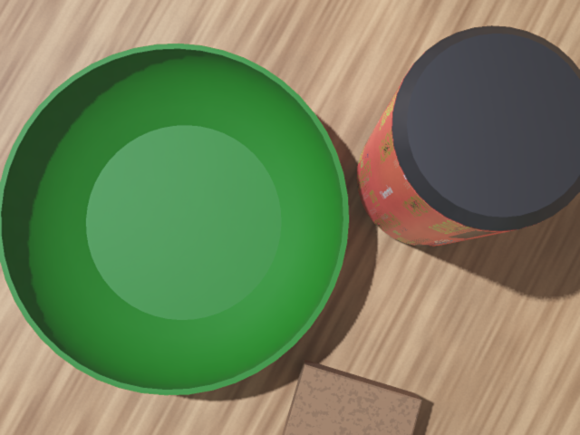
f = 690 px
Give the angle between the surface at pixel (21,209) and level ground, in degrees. ~61°
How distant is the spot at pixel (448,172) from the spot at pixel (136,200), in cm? ~16.9 cm
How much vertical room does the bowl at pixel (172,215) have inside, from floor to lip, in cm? ~3.2 cm
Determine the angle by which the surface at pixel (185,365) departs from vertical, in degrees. ~42°
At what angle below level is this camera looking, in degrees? ~85°
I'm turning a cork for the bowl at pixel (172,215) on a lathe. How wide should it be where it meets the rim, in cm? ~14.7 cm
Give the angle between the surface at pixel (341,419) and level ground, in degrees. ~0°
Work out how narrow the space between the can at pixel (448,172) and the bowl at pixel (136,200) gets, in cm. ~0.9 cm
